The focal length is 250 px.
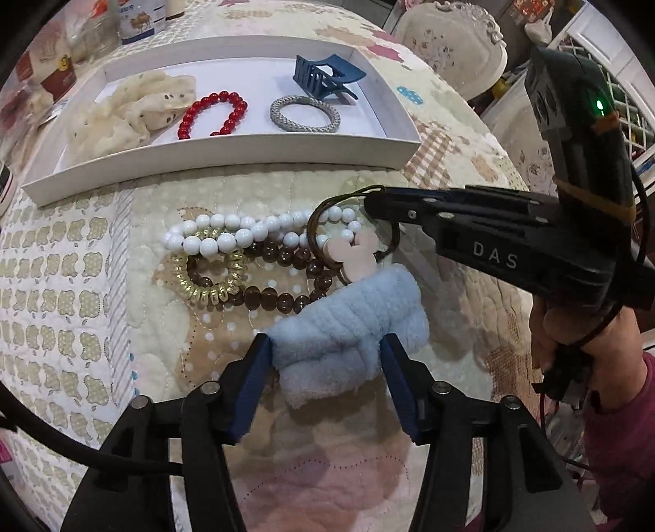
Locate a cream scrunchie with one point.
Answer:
(135, 109)

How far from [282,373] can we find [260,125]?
0.180 m

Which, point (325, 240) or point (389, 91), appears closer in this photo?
point (325, 240)

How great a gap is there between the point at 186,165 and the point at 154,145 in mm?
31

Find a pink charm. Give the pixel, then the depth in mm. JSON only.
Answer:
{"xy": [352, 250], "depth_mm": 145}

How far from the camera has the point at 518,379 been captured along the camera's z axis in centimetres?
16.6

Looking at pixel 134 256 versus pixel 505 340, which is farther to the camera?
pixel 505 340

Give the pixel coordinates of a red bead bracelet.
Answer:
(213, 115)

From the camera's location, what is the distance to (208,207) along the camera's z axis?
0.142m

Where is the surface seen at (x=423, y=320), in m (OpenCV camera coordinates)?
(0.052, 0.025, 0.128)

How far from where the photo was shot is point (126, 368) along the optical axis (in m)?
0.099

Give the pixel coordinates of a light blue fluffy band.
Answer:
(348, 323)

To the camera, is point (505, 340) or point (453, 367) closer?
point (453, 367)

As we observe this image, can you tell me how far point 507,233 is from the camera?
3.20 inches

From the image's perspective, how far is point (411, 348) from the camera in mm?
125

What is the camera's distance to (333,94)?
0.212 metres

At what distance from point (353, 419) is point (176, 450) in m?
0.102

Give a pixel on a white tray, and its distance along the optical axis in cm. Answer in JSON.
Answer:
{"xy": [229, 154], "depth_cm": 14.1}

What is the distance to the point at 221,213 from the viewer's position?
0.144 meters

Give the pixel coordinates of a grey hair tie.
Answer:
(305, 113)

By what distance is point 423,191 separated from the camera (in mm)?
142

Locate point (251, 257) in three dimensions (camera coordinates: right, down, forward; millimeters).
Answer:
(-43, -10, 139)

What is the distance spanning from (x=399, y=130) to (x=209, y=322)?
21.1cm
